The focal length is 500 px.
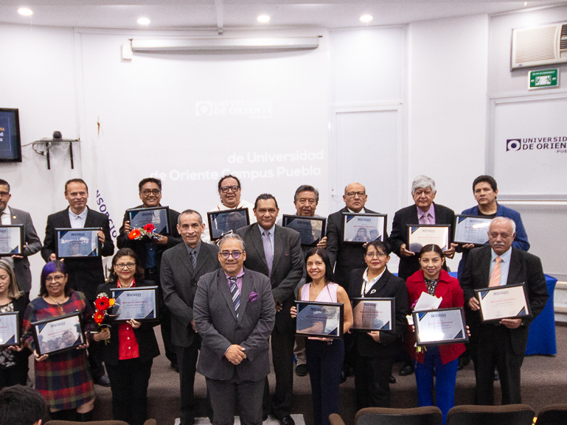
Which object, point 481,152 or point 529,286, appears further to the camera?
point 481,152

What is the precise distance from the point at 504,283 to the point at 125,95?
16.8 ft

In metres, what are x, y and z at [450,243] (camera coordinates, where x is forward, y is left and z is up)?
(4.29, -1.36, -0.26)

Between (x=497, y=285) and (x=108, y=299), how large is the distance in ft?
9.10

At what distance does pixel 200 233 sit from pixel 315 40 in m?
4.14

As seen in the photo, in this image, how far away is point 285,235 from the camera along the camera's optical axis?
150 inches

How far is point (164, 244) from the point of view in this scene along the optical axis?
4.09 m

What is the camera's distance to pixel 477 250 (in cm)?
392

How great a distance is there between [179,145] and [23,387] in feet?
17.0

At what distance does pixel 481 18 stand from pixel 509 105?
1.17 meters

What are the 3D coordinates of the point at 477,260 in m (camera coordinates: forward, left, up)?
(3.91, -1.43, -0.36)

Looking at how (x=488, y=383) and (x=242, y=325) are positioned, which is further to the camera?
(x=488, y=383)

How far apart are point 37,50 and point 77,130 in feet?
3.72

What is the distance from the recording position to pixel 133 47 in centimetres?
652

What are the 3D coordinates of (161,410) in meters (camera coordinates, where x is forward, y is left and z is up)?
(4.03, 1.02, -1.65)

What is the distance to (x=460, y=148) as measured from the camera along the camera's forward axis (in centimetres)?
678

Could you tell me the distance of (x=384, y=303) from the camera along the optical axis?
348cm

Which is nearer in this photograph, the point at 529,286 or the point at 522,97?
the point at 529,286

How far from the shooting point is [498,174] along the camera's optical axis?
6.78 meters

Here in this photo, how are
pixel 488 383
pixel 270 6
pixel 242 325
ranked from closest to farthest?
pixel 242 325
pixel 488 383
pixel 270 6

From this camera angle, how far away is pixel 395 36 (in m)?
7.05

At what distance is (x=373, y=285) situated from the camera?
143 inches

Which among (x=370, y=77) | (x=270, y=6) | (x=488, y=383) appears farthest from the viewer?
(x=370, y=77)
